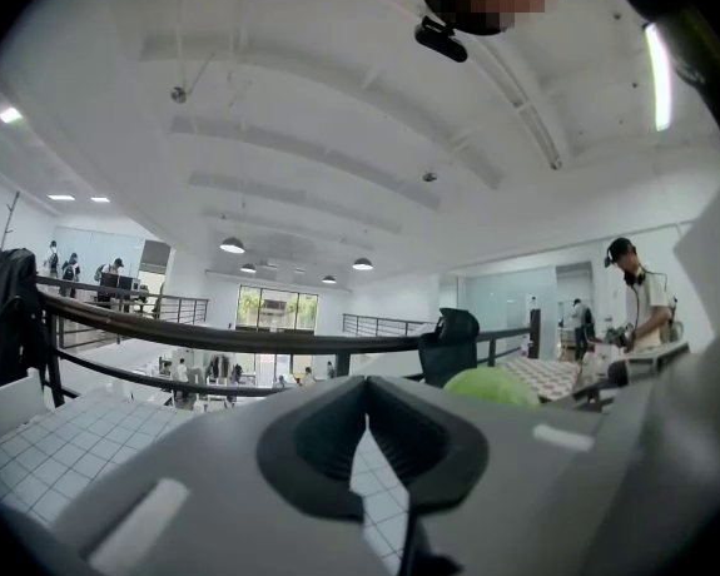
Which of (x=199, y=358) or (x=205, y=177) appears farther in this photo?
(x=199, y=358)

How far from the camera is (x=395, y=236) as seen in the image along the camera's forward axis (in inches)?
207.04

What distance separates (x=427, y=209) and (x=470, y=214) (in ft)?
3.270

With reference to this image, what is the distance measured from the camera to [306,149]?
2683mm

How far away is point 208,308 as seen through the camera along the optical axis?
5.152 meters

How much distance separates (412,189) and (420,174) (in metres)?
0.495

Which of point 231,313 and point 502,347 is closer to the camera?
point 502,347

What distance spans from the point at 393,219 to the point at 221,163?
13.404 feet

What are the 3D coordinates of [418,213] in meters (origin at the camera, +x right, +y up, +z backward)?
(1.445, 1.828, -4.329)

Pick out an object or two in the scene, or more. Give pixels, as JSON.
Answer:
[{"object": "cabbage", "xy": [491, 386]}]

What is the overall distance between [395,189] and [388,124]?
56.38 inches

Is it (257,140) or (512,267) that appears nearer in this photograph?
(257,140)

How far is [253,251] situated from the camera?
5487 millimetres

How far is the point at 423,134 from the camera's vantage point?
80.75 inches

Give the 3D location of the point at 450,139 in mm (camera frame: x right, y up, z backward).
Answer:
(1329, 2180, -2181)

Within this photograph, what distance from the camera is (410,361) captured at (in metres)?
2.407

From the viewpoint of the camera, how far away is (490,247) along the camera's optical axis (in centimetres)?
307.7

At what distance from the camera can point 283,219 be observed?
4.596 m
